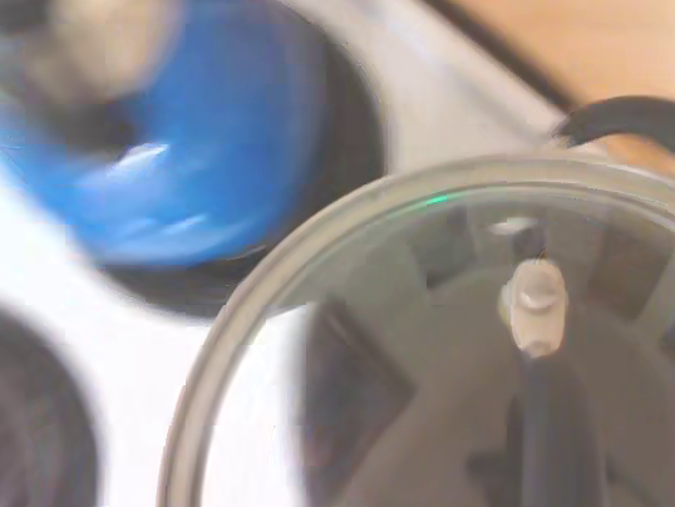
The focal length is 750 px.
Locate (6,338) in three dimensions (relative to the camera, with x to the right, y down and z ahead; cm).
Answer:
(-17.4, 4.5, 40.5)

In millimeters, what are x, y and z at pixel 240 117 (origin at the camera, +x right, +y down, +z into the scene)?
(-38, -54, 299)

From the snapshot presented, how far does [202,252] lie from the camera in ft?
1.112

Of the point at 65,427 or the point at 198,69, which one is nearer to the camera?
the point at 198,69

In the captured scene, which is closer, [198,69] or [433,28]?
[198,69]

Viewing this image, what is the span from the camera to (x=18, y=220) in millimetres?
414

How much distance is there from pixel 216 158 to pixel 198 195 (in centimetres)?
1.8

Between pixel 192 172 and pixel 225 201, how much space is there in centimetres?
2.3

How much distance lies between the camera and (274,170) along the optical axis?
32.5 cm

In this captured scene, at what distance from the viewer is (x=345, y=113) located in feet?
1.277

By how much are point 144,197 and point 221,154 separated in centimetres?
3.4

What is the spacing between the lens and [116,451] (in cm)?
39.1

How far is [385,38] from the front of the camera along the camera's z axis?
399mm

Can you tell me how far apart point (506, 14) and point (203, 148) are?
0.612 feet

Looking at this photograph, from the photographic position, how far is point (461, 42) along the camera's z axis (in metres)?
0.393

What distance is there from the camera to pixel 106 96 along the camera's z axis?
0.258m

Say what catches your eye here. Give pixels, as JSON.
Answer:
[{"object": "lid", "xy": [447, 359]}]

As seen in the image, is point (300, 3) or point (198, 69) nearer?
point (198, 69)
